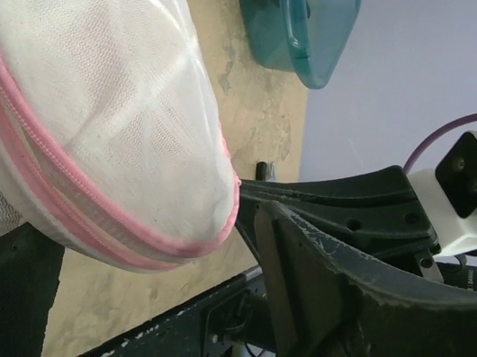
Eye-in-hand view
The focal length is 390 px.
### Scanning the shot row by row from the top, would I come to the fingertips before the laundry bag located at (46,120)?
No.

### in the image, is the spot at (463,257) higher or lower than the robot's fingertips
Lower.

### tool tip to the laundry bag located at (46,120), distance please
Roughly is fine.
6 cm.

